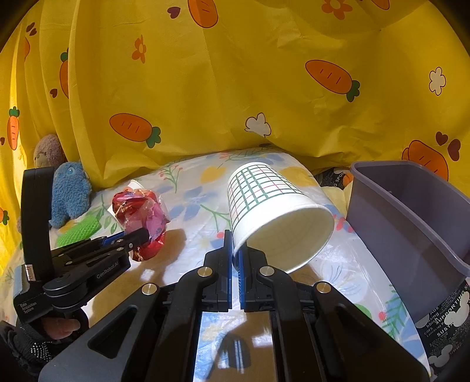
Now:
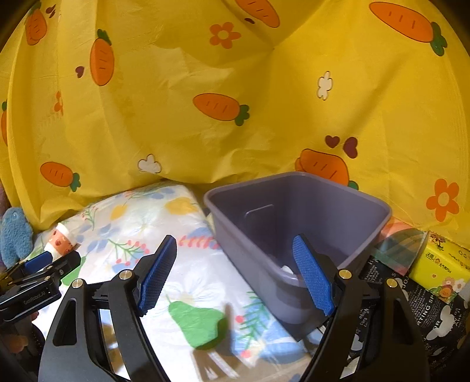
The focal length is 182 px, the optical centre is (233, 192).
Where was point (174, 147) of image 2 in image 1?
[284, 110]
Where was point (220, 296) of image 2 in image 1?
[362, 289]
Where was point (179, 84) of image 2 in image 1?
[290, 45]
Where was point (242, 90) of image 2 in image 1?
[355, 65]
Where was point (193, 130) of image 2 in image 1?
[304, 96]
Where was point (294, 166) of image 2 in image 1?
[401, 155]
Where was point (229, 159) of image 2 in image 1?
[336, 135]
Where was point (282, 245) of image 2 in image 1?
hidden
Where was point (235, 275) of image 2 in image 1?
[375, 265]
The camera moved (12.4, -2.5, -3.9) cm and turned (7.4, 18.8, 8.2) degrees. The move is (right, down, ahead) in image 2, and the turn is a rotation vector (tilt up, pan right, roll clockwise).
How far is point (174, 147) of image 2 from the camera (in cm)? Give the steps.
Same point in image 1: (284, 110)
Lens distortion: too large to triangulate
Depth ≈ 47.0 cm
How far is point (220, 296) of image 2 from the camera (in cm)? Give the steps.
Same point in image 1: (362, 289)
Lens distortion: too large to triangulate
Depth ≈ 20.4 cm
